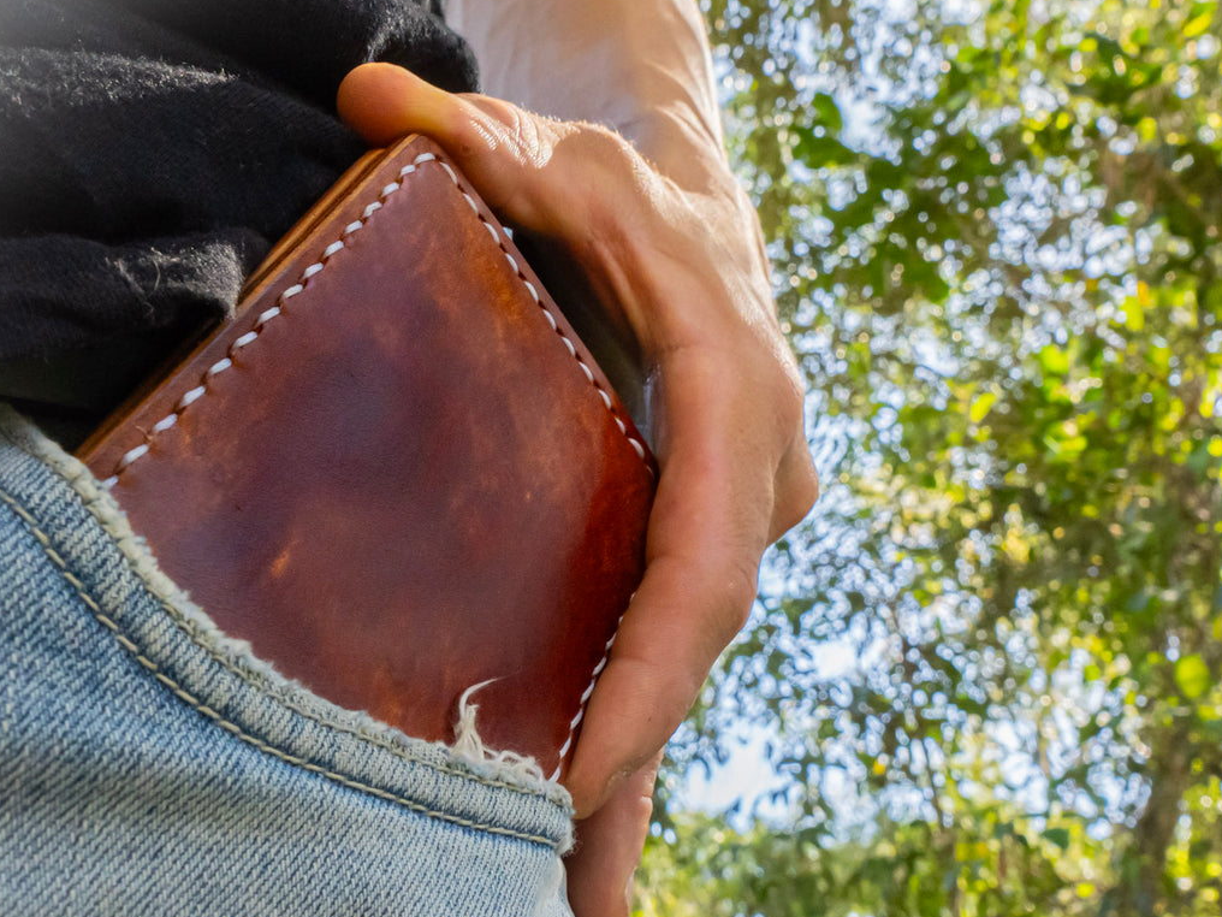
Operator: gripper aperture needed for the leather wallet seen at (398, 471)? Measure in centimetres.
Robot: Probably around 9.0 cm.
